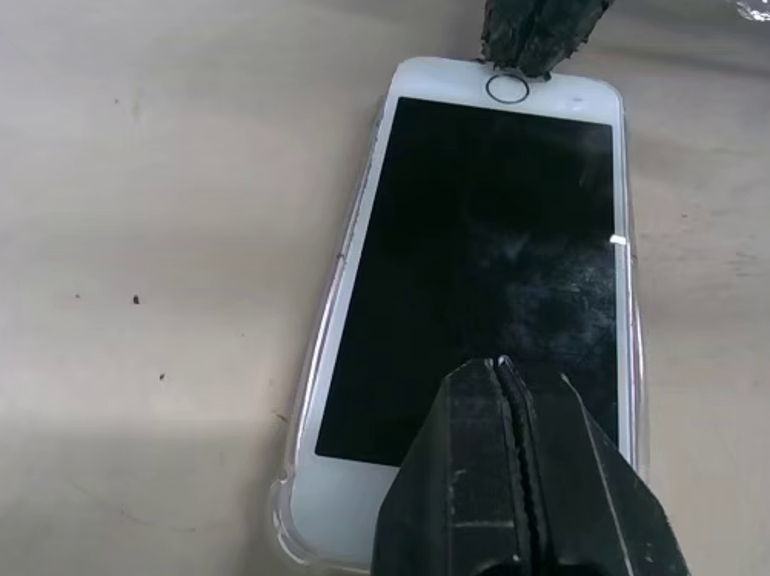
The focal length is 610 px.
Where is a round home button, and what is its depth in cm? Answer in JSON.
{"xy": [507, 88], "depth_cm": 14.4}
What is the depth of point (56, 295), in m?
0.118
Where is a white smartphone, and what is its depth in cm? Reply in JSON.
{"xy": [487, 246], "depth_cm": 12.1}
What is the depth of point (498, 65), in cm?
14.7
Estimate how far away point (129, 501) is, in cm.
9.9
